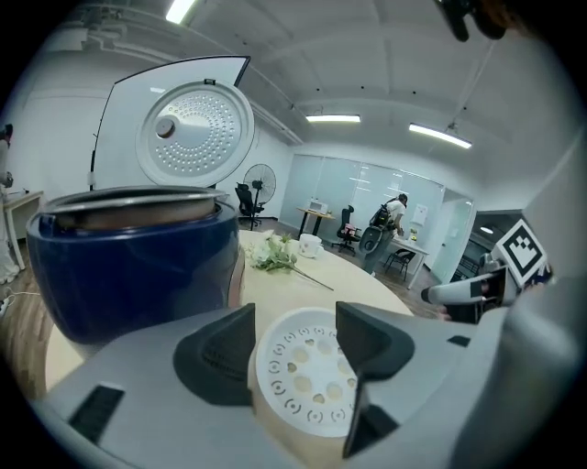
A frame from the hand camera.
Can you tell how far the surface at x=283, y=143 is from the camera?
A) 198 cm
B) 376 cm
B

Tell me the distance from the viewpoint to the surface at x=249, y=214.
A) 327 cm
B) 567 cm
A

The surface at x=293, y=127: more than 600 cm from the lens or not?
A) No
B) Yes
A

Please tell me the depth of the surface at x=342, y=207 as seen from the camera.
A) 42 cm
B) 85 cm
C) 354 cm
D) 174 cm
C

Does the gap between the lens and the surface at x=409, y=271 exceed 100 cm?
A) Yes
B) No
A

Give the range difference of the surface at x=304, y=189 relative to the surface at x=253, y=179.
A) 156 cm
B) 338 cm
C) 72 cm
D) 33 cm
A

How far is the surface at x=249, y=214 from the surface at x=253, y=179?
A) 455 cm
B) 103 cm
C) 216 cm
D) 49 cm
B

